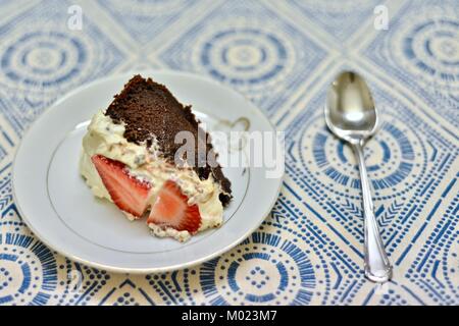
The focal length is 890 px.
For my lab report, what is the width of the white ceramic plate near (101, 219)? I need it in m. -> 0.169 m
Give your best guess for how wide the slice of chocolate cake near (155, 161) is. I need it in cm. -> 7.2 cm
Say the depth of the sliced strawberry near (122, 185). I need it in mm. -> 545 mm
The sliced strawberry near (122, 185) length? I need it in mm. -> 46 mm
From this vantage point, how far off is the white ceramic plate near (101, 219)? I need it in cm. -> 55.3 cm
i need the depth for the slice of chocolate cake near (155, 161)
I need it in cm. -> 54.2 cm
